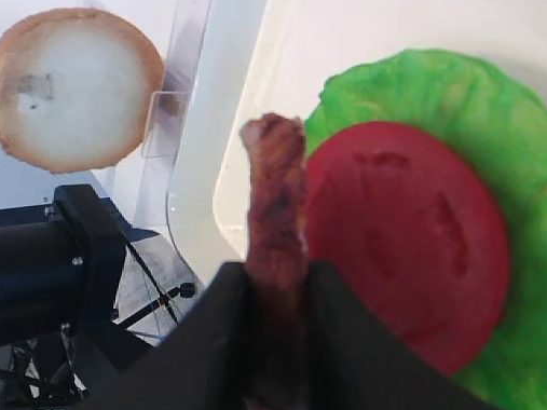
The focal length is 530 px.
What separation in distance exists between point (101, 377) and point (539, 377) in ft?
1.285

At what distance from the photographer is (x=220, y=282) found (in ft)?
0.349

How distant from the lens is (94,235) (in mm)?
431

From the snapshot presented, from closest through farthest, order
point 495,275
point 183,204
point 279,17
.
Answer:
point 495,275, point 279,17, point 183,204

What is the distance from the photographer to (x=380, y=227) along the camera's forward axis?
169 millimetres

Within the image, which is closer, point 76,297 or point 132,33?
point 132,33

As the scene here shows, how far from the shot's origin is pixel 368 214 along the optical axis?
17.2 centimetres

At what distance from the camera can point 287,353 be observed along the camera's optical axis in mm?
109

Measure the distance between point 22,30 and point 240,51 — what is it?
0.105 meters

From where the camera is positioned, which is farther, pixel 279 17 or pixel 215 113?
pixel 215 113

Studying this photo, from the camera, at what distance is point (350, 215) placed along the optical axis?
0.587ft

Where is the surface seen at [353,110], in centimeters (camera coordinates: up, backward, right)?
(3.3, -18.3, 2.8)

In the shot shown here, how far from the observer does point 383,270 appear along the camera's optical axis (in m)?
0.170

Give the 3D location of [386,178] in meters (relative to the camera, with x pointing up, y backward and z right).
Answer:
(0.008, -0.165, 0.036)

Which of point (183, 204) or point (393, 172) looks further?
point (183, 204)

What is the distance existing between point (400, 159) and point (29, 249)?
0.357 m

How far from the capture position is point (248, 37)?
25.2cm

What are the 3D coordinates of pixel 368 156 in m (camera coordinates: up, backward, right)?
(0.016, -0.170, 0.031)

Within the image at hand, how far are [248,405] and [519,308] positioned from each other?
0.080 metres

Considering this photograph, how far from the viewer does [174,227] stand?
0.292m

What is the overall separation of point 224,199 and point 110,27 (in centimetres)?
10.9

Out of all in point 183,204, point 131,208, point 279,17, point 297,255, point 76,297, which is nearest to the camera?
point 297,255
